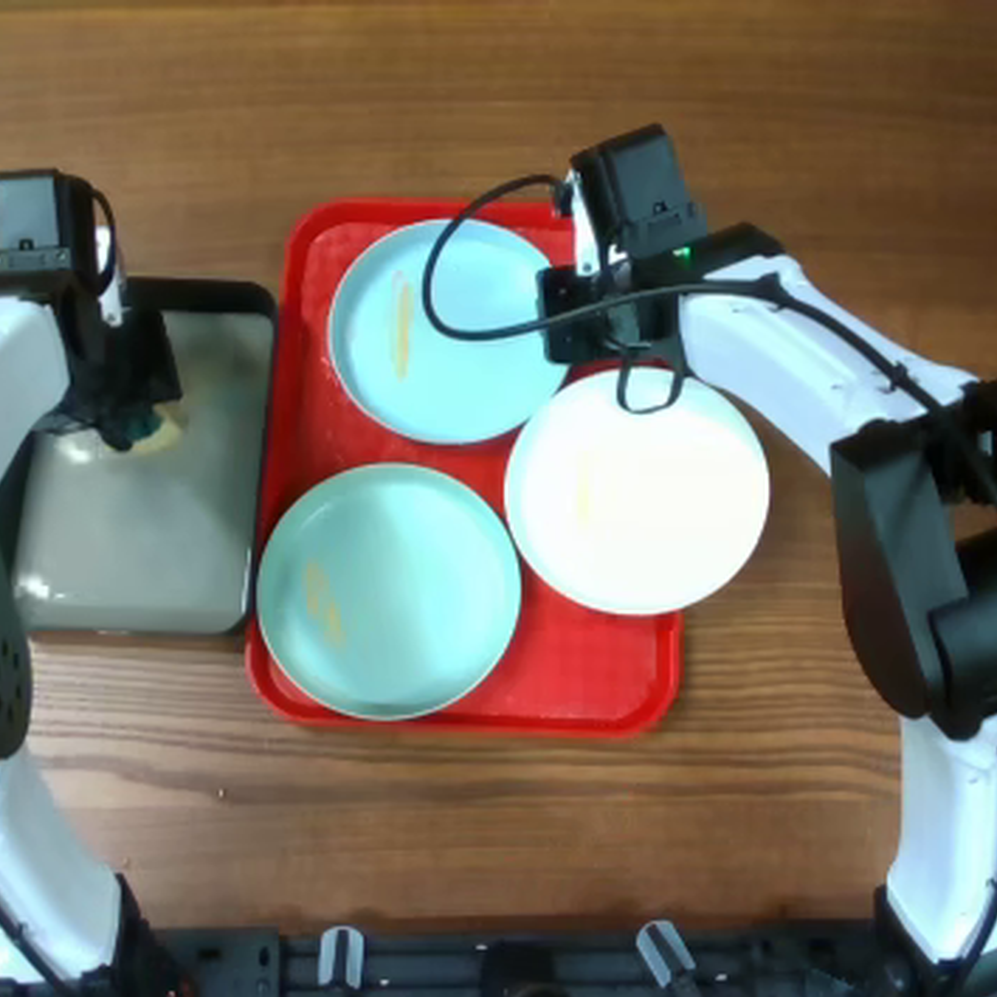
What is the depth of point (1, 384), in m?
0.597
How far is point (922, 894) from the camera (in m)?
0.661
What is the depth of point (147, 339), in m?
0.857
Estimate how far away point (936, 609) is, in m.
0.521
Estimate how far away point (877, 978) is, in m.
0.721
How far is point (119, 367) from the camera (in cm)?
81.6
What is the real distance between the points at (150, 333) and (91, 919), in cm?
38.2
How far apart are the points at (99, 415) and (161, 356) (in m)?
0.057
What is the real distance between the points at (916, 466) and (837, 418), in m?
0.054
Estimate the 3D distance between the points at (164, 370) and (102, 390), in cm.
5.9
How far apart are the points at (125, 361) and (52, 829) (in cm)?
32.3
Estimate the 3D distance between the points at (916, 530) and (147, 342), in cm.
53.4
